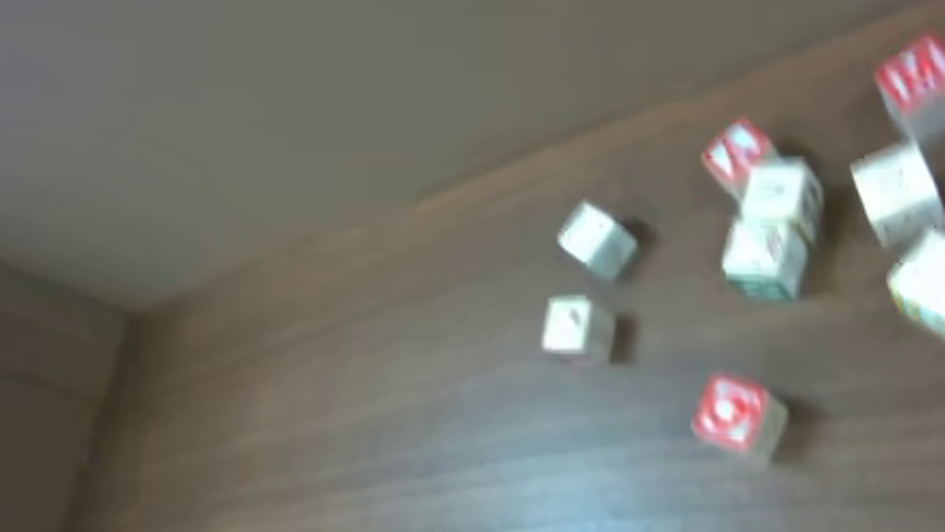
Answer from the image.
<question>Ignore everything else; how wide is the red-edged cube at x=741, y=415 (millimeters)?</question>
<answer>Roughly 42mm.</answer>
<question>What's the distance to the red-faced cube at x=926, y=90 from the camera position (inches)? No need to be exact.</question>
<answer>Roughly 13in.</answer>
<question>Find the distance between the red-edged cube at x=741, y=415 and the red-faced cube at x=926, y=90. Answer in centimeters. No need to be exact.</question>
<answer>Roughly 18cm.</answer>
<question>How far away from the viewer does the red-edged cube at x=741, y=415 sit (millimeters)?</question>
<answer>Roughly 328mm.</answer>
